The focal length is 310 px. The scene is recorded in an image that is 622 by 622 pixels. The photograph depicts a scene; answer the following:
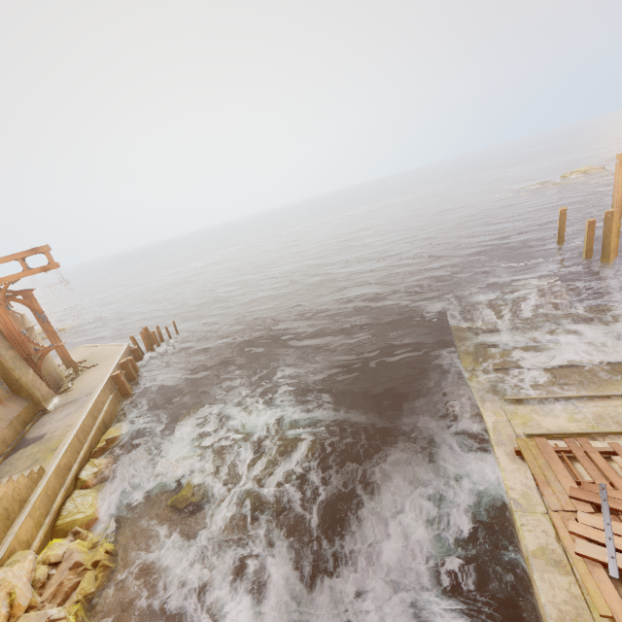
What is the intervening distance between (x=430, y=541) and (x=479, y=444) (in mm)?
3068

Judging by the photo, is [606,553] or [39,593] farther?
[39,593]

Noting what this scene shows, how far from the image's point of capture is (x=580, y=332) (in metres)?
11.6

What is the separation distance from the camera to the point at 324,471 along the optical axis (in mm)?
9508

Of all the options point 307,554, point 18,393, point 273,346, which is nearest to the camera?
point 307,554

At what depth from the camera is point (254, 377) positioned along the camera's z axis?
656 inches

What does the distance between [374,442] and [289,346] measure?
971 centimetres

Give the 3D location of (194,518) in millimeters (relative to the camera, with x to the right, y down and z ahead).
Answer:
(-3273, 5848, 8766)

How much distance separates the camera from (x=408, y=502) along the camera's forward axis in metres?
7.96

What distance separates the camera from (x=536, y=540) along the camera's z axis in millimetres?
5637

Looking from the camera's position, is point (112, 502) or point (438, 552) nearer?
point (438, 552)

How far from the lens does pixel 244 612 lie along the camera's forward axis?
6586mm

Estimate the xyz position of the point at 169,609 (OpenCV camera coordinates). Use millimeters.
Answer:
(-3092, 6535, 6801)

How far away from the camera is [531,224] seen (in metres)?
30.0

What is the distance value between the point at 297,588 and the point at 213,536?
8.74 ft

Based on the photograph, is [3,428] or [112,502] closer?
[112,502]

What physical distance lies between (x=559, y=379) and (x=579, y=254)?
1587 centimetres

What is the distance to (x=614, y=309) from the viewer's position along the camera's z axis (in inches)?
490

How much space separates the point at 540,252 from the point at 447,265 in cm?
625

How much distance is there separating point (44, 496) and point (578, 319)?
19476mm

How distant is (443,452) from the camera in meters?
9.18

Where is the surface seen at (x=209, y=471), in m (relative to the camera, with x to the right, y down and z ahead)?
(-3.39, 5.36, 10.37)

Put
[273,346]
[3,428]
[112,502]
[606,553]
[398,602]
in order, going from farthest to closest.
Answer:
1. [273,346]
2. [3,428]
3. [112,502]
4. [398,602]
5. [606,553]
